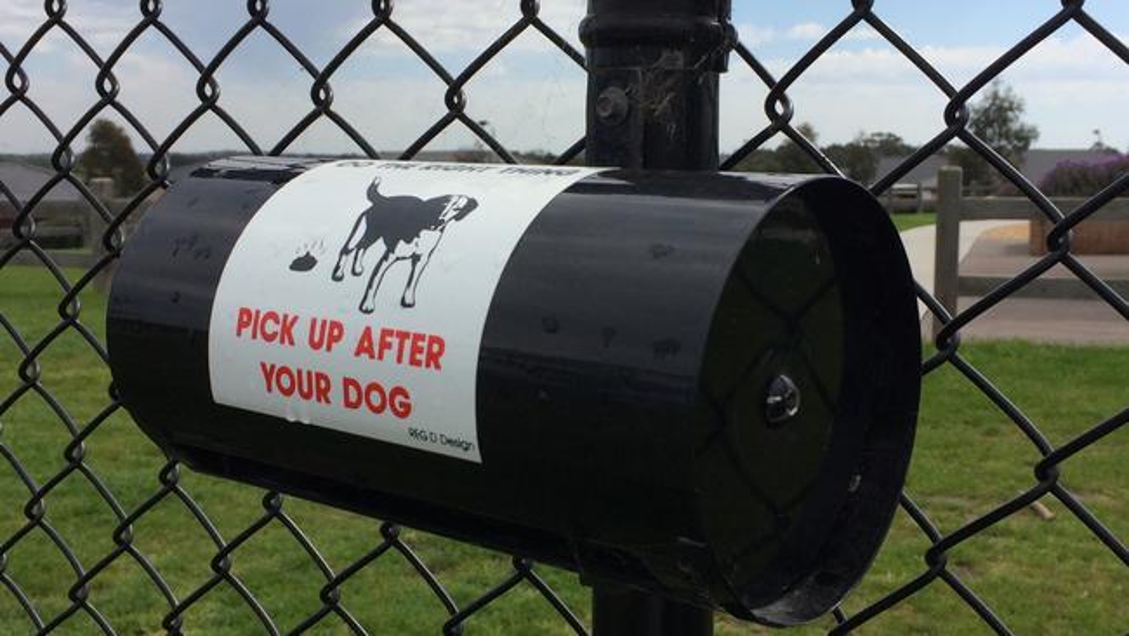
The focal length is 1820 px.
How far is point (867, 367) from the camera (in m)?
0.68
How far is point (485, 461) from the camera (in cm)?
65.8
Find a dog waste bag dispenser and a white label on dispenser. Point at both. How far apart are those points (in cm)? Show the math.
Dog waste bag dispenser: at (539, 360), depth ≈ 64.9 cm
White label on dispenser: at (372, 296), depth ≈ 66.5 cm
Difference in the image plane ≈ 6.6 cm
Depth difference = 66.5 - 64.9 = 1.6 cm
Total distance = √(difference in the image plane² + depth difference²) = √(6.6² + 1.6²) = 6.8 cm
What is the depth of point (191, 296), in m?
0.69
